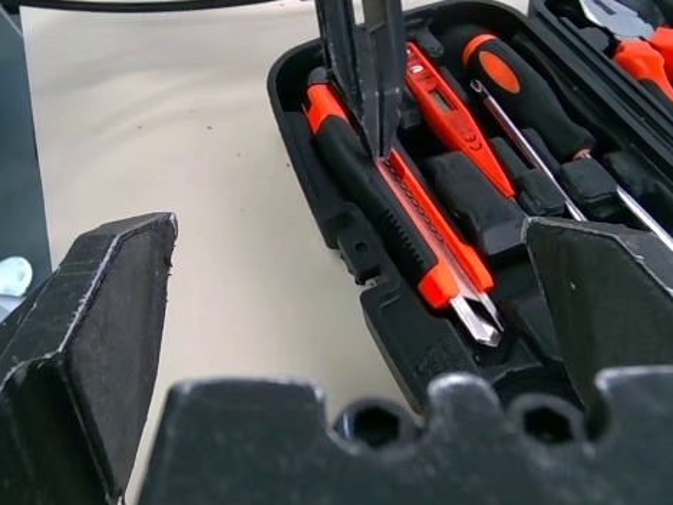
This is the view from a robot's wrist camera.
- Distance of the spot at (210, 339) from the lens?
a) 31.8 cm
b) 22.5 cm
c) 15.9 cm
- b
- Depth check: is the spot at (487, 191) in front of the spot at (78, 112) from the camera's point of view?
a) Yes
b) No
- a
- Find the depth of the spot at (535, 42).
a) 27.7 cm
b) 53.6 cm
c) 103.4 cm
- a
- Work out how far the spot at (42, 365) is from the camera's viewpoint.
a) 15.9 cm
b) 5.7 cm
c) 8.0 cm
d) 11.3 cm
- b
